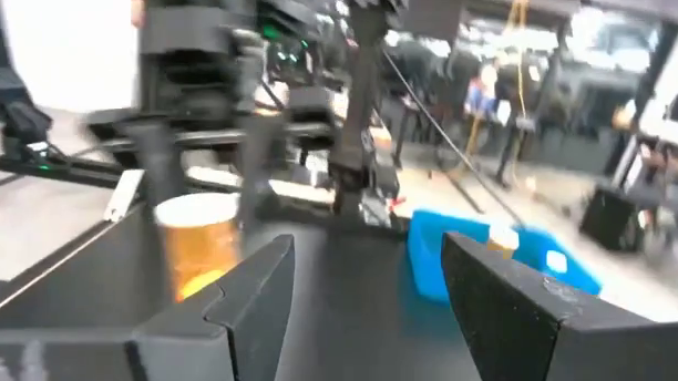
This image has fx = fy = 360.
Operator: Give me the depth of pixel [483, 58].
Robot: It's roughly 445.9 centimetres from the lens.
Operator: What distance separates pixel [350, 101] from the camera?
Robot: Looks like 60.6 centimetres.
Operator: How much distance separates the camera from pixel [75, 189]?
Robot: It's about 63.3 centimetres away.
